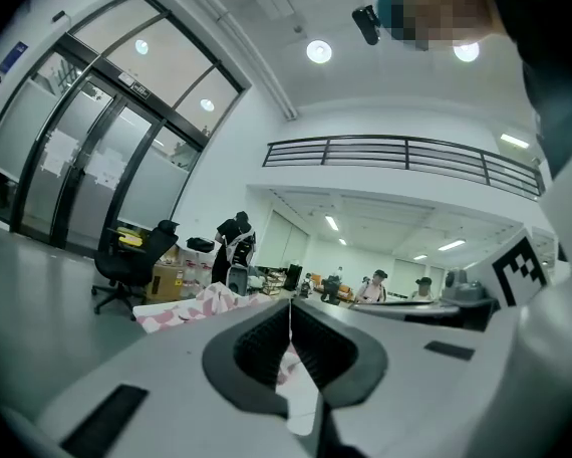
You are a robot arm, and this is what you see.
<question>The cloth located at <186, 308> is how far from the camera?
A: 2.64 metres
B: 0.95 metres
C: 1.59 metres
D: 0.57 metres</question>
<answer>D</answer>
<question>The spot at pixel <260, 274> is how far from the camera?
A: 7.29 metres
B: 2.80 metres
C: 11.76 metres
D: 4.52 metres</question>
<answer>D</answer>
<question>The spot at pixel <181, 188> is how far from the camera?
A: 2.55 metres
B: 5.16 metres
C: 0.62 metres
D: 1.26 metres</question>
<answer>A</answer>
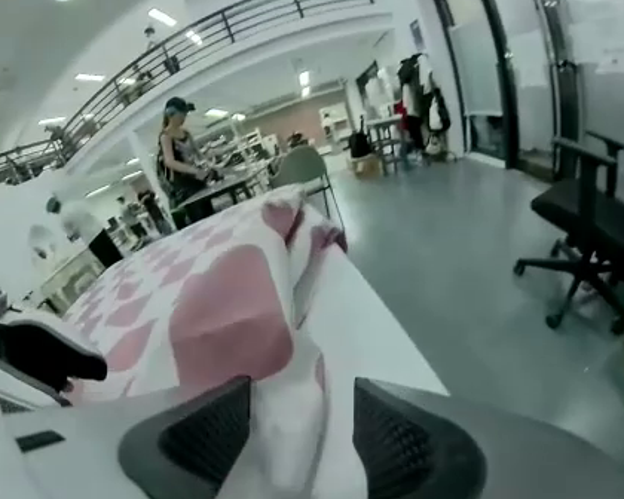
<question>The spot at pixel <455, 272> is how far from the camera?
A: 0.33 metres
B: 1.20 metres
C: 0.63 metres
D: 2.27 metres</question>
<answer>B</answer>
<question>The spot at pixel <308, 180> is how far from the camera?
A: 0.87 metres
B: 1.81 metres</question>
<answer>B</answer>
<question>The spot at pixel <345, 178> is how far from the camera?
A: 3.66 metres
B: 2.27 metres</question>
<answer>A</answer>
